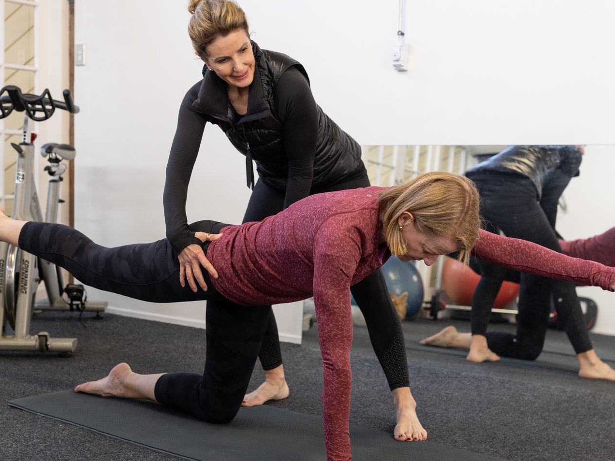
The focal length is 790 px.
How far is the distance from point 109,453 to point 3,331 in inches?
56.8

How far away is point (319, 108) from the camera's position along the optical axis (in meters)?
2.32

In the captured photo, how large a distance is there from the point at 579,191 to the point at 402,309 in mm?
919

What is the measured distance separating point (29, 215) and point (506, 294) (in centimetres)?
208

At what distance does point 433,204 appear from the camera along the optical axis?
1714mm

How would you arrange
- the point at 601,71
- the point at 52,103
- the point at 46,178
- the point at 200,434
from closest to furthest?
the point at 200,434
the point at 601,71
the point at 52,103
the point at 46,178

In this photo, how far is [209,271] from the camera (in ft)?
6.63

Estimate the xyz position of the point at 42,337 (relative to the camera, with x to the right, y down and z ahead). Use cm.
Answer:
(-108, 44, 321)

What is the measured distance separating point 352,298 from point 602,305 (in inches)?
40.7

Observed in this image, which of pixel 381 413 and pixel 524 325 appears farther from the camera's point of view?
pixel 524 325

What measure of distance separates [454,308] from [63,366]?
1636 millimetres

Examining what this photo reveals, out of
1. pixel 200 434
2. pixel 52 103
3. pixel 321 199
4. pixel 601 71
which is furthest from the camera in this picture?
pixel 52 103

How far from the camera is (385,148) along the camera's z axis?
3.51 metres

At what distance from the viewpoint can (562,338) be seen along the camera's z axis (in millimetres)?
3145

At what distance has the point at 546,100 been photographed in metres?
3.12

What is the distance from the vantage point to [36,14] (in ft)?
14.8

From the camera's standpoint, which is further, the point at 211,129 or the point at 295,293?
the point at 211,129

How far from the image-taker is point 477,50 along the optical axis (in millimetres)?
3253

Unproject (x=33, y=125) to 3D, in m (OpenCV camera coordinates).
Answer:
(-1.31, -0.50, 3.80)

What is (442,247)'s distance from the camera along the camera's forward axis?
1.74 metres

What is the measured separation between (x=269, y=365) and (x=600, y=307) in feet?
4.46

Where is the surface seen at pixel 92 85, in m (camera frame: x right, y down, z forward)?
(-1.21, -0.81, 4.48)
